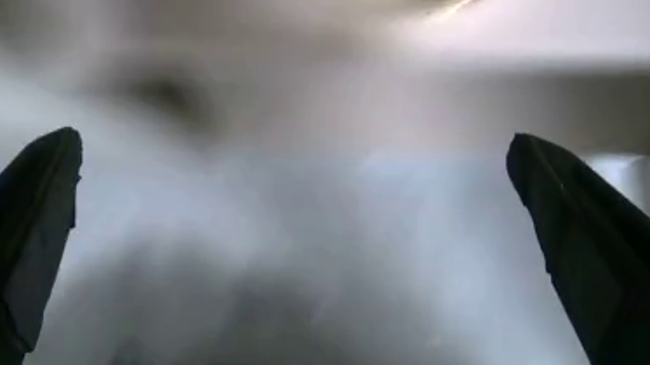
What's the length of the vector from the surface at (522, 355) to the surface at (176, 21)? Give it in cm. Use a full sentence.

The distance from the surface at (522, 355) to the surface at (176, 21) is 53.0 cm.

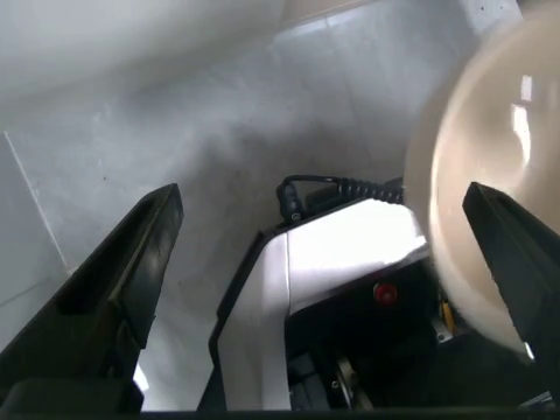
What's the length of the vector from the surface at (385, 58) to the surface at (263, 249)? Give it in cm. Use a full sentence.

The distance from the surface at (385, 58) to the surface at (263, 249) is 42.6 cm.

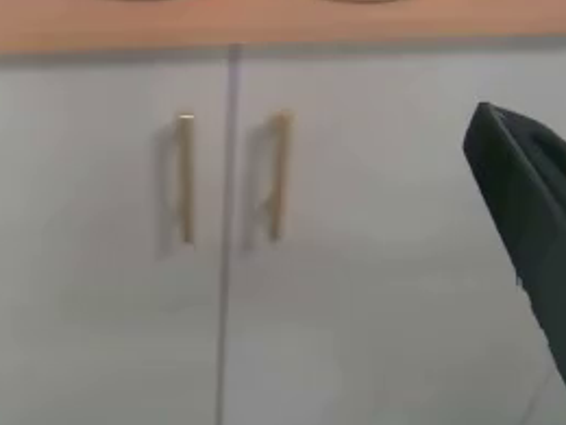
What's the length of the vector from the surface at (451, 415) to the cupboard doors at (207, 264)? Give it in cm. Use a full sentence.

The distance from the surface at (451, 415) to the cupboard doors at (207, 264) is 45.3 cm.

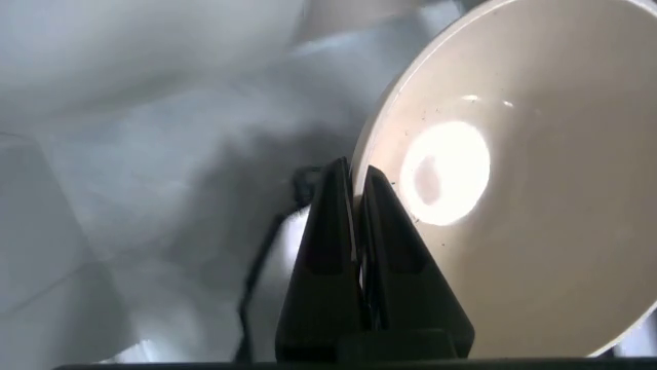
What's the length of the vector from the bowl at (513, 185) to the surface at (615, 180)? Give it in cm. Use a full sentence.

The distance from the bowl at (513, 185) to the surface at (615, 180) is 4.0 cm.

